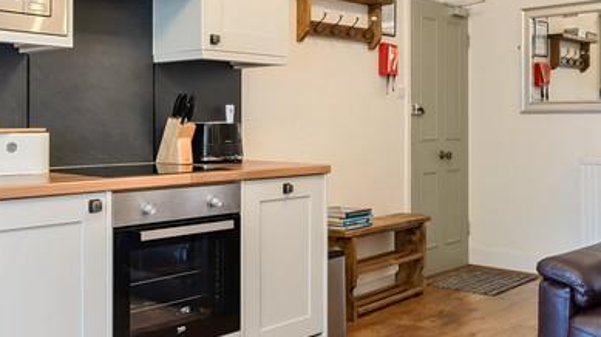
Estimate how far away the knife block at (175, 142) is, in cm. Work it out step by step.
Endpoints: (173, 116), (173, 167)
Actual size ≈ 22.1 cm
Apparent size = 167 - 116 = 51 px
Focal length ≈ 710 px
Distance = focal length · actual size / apparent size = 710 · 22.1 / 51 = 307.7 cm
